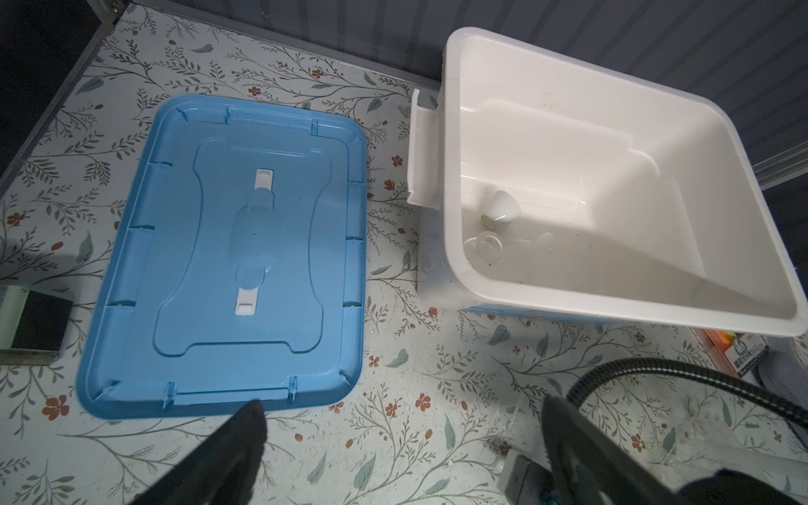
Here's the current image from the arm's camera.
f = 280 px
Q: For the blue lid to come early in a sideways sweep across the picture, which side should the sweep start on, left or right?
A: left
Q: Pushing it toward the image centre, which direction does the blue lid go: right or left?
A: right
